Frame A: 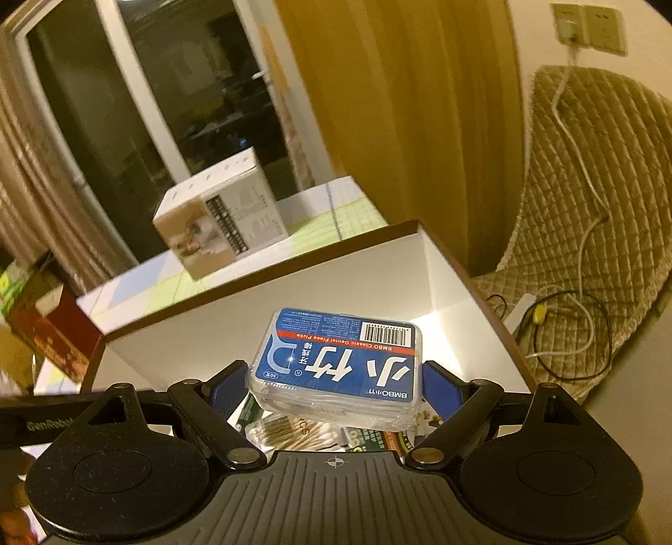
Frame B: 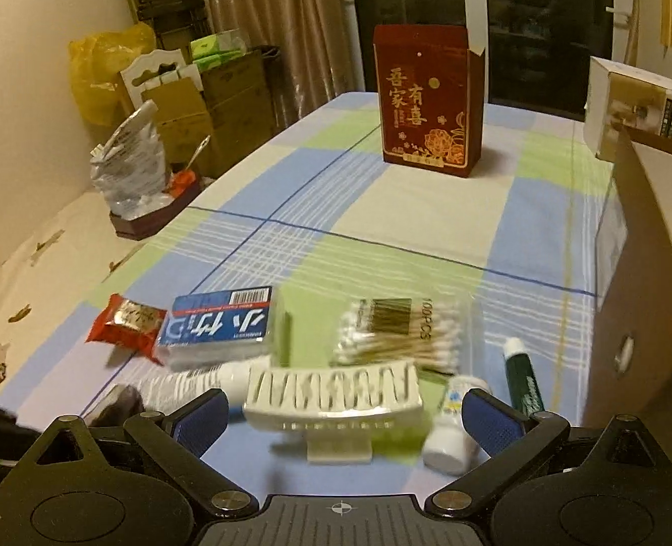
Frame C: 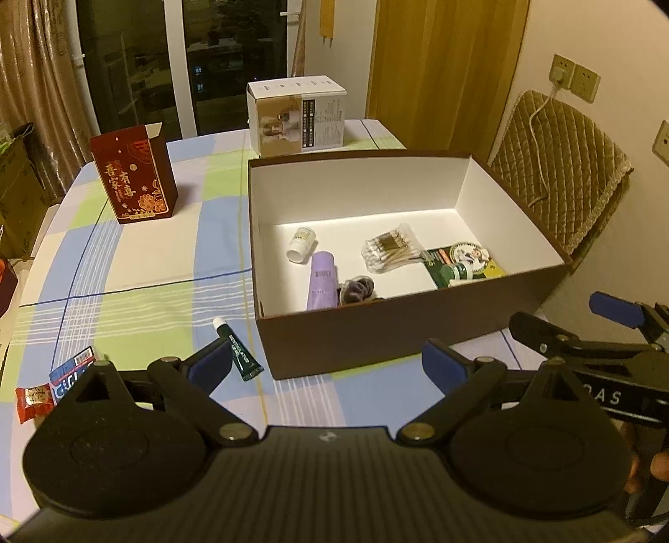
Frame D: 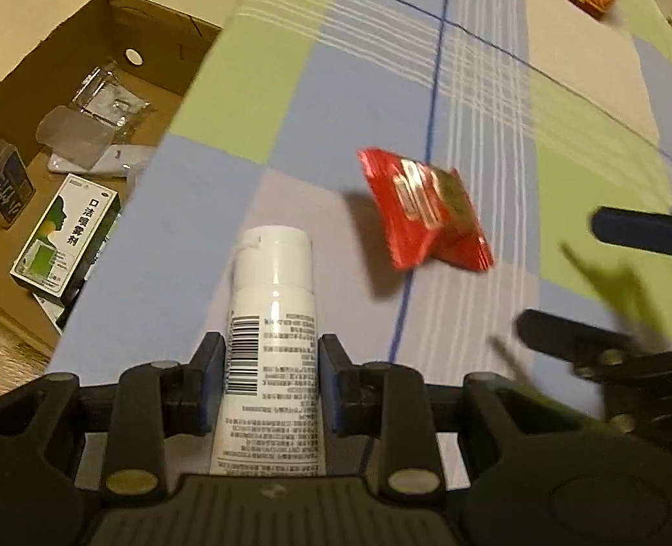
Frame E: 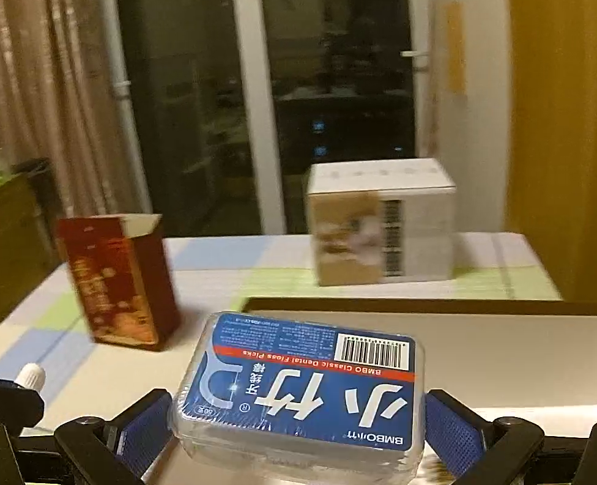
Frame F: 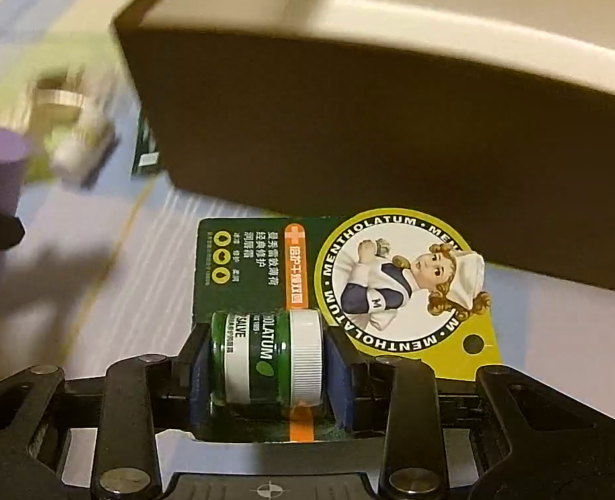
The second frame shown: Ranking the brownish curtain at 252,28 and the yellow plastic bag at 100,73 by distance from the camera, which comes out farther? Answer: the brownish curtain
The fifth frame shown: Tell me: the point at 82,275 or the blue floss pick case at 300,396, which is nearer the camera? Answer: the blue floss pick case at 300,396
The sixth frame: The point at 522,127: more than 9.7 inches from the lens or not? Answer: no
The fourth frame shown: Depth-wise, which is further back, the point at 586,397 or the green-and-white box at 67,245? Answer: the green-and-white box at 67,245
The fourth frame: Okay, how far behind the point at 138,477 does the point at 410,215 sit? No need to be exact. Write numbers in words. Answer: five inches
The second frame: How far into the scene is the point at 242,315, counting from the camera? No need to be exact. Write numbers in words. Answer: nine inches
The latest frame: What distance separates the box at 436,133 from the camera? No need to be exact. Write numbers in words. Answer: seven inches
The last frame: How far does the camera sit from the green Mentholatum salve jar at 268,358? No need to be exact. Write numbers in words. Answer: five inches
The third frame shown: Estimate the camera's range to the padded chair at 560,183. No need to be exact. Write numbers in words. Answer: twenty-five inches
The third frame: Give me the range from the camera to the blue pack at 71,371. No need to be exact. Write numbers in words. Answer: ten inches
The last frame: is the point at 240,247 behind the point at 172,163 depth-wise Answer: no
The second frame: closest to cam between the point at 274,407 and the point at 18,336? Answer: the point at 274,407
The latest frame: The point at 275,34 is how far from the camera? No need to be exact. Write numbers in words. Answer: seven inches
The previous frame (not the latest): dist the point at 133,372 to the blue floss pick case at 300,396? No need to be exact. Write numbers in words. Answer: sixteen inches
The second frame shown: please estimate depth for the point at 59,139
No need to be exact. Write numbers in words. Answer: forty-seven inches
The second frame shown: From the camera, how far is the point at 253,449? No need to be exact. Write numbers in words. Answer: eight inches
